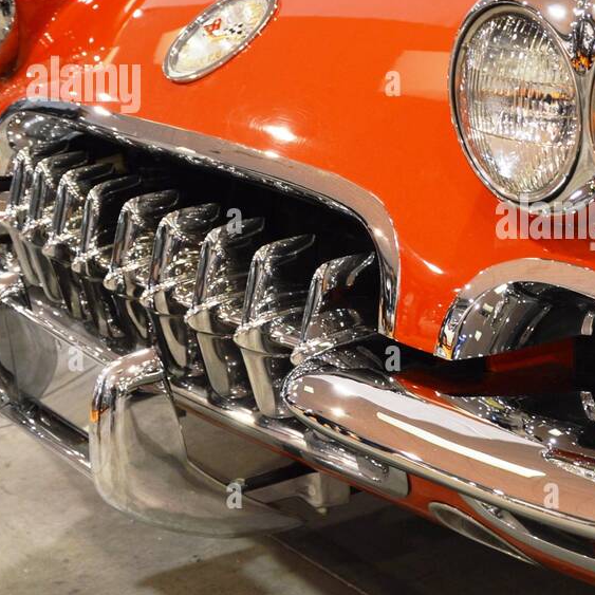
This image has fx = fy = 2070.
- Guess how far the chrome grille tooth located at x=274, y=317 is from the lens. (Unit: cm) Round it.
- 159 centimeters.
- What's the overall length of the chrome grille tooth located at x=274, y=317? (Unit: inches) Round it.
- 5 inches.
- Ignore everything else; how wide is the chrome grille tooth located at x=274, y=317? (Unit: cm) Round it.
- 4 centimeters.
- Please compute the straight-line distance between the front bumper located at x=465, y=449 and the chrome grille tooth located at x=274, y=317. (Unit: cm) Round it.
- 27 centimeters.
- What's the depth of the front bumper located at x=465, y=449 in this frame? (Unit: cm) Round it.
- 139 centimeters.
